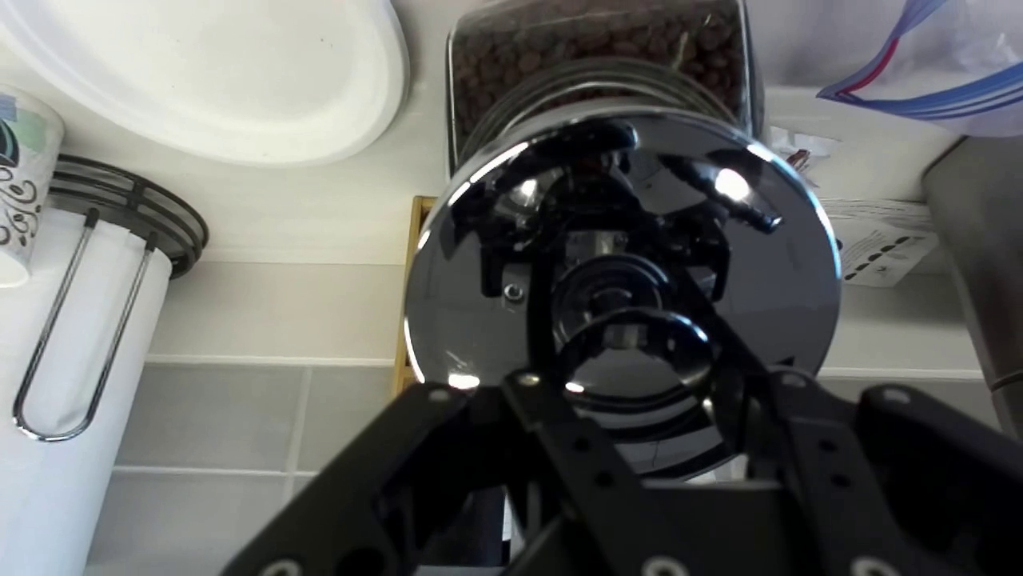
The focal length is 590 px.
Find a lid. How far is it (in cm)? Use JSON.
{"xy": [626, 198], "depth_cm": 17.5}
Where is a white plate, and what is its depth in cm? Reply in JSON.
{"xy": [260, 82], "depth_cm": 37.1}
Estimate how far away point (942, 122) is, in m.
0.269
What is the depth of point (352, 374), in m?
0.566
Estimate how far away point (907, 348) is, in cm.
55.9
